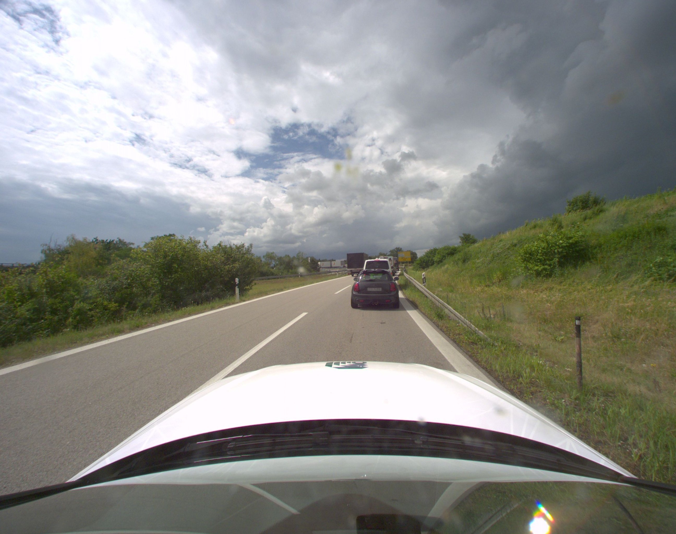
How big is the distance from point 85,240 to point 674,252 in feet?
251

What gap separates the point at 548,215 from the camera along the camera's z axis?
81.4 ft

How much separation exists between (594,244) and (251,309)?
54.1ft

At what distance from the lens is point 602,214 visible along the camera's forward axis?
1933cm

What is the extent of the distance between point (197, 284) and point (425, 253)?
50.5 m

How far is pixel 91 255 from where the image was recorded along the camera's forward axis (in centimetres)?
4870

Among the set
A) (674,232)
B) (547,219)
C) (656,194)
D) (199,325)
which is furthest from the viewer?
(547,219)

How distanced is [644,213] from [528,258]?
8.67 metres

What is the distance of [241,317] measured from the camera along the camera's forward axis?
26.3 ft

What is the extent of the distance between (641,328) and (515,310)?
318 centimetres

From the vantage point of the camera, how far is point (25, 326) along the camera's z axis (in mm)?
8706

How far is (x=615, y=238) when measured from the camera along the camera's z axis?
11.6m

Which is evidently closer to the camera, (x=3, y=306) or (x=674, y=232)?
(x=3, y=306)

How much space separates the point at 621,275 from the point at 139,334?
16180mm

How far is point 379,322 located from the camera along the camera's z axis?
696 cm

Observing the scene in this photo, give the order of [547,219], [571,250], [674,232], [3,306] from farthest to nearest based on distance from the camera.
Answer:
[547,219]
[571,250]
[674,232]
[3,306]

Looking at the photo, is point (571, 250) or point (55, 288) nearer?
point (55, 288)

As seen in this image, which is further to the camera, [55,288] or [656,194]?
[656,194]

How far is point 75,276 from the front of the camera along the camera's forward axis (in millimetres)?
12247

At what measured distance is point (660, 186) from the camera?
16.8m

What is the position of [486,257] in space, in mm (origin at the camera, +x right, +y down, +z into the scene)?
(12524, -724, 22126)

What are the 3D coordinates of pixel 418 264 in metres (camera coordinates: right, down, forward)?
(17.86, -0.21, 59.53)

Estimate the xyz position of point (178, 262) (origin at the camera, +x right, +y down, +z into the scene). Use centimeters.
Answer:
(-991, -17, 1528)
